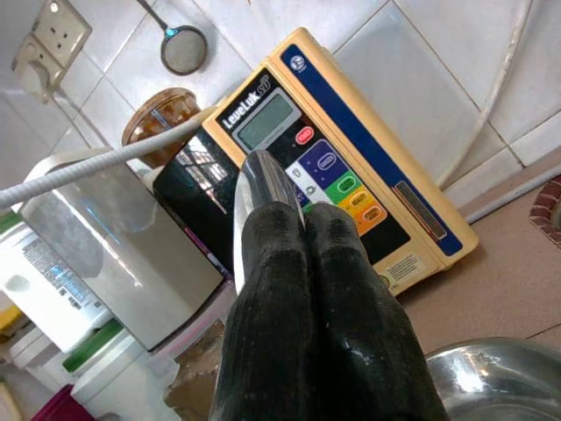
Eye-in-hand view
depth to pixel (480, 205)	43 cm
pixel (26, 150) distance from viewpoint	65 cm
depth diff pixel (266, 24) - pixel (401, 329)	42 cm
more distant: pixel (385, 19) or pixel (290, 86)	Pixel (385, 19)
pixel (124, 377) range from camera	36 cm
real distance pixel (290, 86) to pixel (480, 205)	28 cm
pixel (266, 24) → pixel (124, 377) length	47 cm
